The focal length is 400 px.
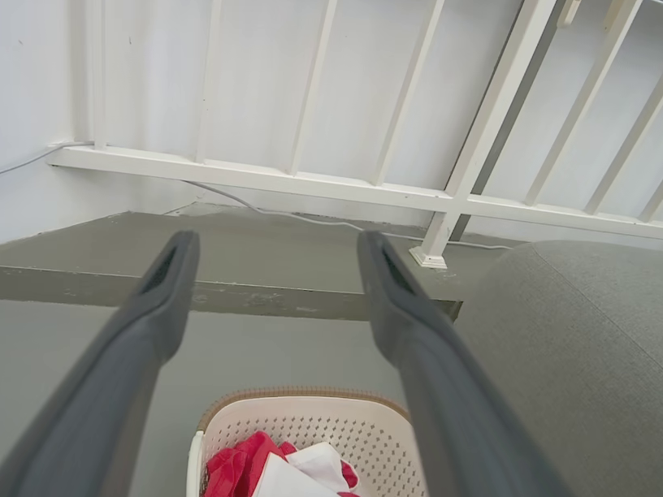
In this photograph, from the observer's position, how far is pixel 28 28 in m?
0.515

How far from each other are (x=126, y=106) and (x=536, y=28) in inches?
31.10

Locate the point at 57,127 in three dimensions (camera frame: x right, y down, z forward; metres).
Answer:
(-0.493, -0.219, 0.630)

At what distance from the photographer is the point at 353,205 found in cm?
109.2

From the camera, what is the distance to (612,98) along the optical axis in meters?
0.994

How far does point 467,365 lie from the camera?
0.242 feet

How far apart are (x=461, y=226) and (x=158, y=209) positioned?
802 mm

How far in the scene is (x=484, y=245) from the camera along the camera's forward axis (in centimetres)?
119.9

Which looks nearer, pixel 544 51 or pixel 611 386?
pixel 611 386

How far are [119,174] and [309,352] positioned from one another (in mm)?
553

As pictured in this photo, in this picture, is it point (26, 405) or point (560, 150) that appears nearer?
point (26, 405)

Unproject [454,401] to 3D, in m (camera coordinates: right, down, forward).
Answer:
(0.019, 0.024, 0.069)

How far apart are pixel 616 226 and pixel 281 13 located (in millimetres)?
961

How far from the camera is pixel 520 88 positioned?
0.956 metres

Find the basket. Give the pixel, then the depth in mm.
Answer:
[314,421], 536 mm

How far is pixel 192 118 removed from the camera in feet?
2.731

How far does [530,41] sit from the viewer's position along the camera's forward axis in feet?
2.492

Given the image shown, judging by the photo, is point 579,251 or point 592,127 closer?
point 579,251
